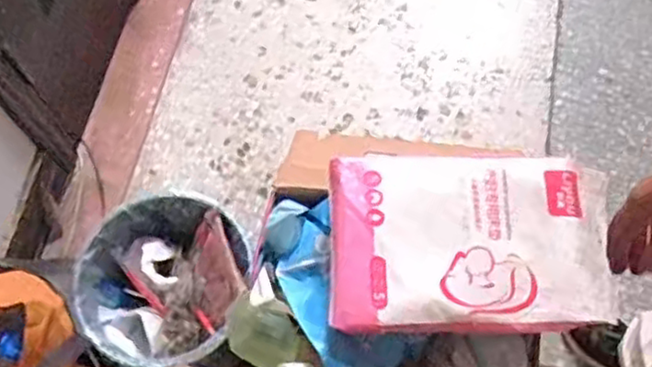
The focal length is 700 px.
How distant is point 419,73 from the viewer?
4.559 ft

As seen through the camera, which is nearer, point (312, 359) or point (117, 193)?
point (312, 359)

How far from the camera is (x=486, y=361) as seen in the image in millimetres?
867

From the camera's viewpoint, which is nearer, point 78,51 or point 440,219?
point 440,219

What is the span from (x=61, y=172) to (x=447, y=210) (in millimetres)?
749

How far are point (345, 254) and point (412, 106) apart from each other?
0.60 metres

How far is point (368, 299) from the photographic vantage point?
2.685 feet

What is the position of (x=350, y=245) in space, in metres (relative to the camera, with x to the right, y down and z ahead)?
(0.029, 0.073, 0.832)

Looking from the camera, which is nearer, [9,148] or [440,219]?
[440,219]

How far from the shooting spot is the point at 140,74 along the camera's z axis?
143.4cm

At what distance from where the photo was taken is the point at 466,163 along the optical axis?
87.4cm

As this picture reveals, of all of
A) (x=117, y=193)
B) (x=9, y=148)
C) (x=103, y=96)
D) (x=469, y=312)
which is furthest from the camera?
(x=103, y=96)

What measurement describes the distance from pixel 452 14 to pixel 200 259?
0.78m

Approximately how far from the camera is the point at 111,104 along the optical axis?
1.42m

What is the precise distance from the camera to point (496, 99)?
1.36 metres

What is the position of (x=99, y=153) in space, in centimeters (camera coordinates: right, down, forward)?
(-43.8, -5.9, 135.7)

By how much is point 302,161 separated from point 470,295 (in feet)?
1.28

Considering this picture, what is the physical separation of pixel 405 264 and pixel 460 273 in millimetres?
65

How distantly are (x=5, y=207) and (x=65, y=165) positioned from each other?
0.484ft

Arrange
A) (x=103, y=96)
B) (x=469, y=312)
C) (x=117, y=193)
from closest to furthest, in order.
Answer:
(x=469, y=312) < (x=117, y=193) < (x=103, y=96)

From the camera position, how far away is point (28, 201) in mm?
1196

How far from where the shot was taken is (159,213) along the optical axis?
101.9cm

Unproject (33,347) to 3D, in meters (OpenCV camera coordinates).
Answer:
(-0.365, 0.204, 0.873)
